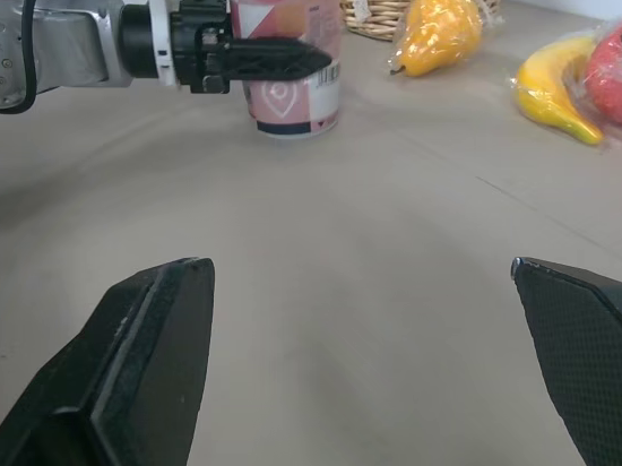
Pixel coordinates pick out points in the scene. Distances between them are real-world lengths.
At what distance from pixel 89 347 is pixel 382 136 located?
0.922ft

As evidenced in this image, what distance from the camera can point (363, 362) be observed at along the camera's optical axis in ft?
0.560

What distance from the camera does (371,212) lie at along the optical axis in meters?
0.249

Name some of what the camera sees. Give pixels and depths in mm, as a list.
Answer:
- pear [439,27]: 368 mm
- banana [552,88]: 324 mm

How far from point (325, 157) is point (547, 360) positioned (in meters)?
0.230

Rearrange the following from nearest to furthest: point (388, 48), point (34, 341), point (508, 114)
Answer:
1. point (34, 341)
2. point (508, 114)
3. point (388, 48)

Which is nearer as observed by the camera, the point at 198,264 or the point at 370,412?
the point at 198,264

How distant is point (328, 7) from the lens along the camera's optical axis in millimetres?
289

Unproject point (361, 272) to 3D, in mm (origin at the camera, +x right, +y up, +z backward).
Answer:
(24, -19, -211)

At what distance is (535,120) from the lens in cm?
31.4

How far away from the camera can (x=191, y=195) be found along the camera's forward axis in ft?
0.910

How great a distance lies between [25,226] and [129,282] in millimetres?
236

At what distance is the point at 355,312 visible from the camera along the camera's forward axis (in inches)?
7.53

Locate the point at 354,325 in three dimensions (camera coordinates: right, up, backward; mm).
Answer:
(18, -39, -186)

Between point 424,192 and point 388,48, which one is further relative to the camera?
point 388,48

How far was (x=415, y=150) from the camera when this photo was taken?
0.298 metres

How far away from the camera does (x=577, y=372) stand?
76 millimetres

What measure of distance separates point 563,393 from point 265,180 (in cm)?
22.6
